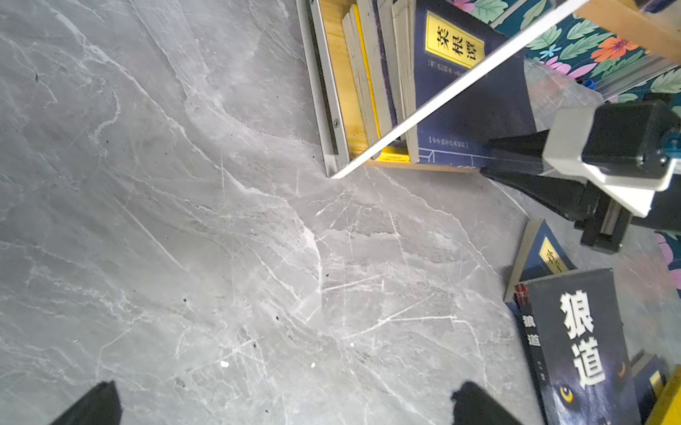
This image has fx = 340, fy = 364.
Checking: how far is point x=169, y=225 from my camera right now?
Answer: Estimated at 23.0 cm.
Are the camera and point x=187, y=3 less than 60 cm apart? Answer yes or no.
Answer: yes
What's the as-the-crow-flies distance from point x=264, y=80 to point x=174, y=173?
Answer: My estimate is 12.6 cm.
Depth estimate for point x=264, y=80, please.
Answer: About 31.5 cm.
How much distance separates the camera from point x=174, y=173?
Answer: Point x=174, y=173 sits about 24.2 cm away.
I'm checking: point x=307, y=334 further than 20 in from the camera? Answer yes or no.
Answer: no
